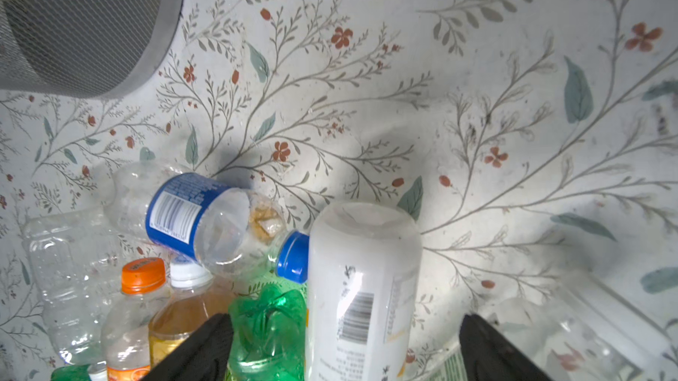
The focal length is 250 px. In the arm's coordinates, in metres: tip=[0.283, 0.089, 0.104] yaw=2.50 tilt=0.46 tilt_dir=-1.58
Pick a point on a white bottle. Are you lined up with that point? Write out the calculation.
White bottle: at (361, 299)
Spot straight below the gripper: (367, 289)
Error right in the picture ≈ -0.004 m
Error up in the picture ≈ -0.005 m
Picture right, in the arm's axes = (cos(yaw), sin(yaw)) = (cos(2.50), sin(2.50)) = (-0.801, 0.598)
Picture up, in the arm's axes = (-sin(yaw), cos(yaw)) = (-0.598, -0.801)
Move = error right × picture right + error up × picture up = -0.004 × (-0.801, 0.598) + (-0.005) × (-0.598, -0.801) = (0.006, 0.002) m
Goal = tip + move = (0.283, 0.089) + (0.006, 0.002) = (0.289, 0.091) m
Length of the move = √(0.006² + 0.002²) = 0.006 m
Lined up (within 0.02 m)? 0.006 < 0.02, so yes
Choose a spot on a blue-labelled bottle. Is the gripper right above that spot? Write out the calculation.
Blue-labelled bottle: at (194, 218)
Spot straight below the gripper: (367, 289)
Error right in the picture ≈ -0.120 m
Error up in the picture ≈ 0.023 m
Picture right, in the arm's axes = (cos(yaw), sin(yaw)) = (cos(2.50), sin(2.50)) = (-0.801, 0.598)
Picture up, in the arm's axes = (-sin(yaw), cos(yaw)) = (-0.598, -0.801)
Move = error right × picture right + error up × picture up = -0.120 × (-0.801, 0.598) + 0.023 × (-0.598, -0.801) = (0.082, -0.090) m
Goal = tip + move = (0.283, 0.089) + (0.082, -0.090) = (0.365, -0.001) m
Length of the move = √(0.082² + (-0.090)²) = 0.122 m
Lined up (within 0.02 m)? 0.122 ≥ 0.02, so no
